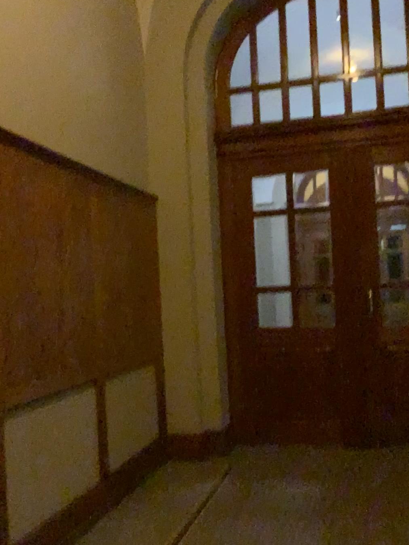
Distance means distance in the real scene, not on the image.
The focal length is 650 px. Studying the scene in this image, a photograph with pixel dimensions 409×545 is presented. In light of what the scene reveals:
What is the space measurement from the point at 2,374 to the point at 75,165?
151cm

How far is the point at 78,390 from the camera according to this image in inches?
156

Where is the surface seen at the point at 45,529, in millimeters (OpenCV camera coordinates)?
(-861, 1389, 3470)

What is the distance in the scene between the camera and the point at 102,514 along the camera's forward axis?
13.6 feet

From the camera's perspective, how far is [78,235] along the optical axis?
13.3 feet

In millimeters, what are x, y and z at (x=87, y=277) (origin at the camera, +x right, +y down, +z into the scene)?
(-747, 35, 4137)

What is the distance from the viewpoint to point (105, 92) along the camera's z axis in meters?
4.80

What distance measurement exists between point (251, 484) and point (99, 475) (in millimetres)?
1157

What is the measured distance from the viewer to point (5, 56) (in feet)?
11.1

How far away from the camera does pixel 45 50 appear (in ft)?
12.6

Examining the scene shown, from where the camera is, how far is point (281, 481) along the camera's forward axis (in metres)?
4.75

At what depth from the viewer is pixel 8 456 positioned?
10.4ft

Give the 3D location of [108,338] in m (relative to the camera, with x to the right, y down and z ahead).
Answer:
(-0.66, 0.45, 4.44)

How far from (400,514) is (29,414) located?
2303 mm

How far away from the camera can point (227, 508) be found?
164 inches
